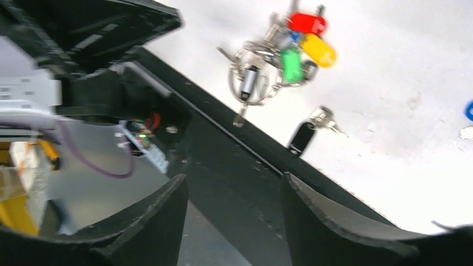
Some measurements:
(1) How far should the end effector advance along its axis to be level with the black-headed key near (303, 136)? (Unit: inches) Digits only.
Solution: 5.1
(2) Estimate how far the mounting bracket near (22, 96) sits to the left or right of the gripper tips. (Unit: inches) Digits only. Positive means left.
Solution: +11.3
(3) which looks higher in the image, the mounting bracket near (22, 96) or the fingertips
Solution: the mounting bracket near (22, 96)
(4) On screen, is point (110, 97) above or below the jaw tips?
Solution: above
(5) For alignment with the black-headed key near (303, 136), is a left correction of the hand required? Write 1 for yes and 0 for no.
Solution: 0
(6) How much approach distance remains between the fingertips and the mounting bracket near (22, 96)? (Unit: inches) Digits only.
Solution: 7.6
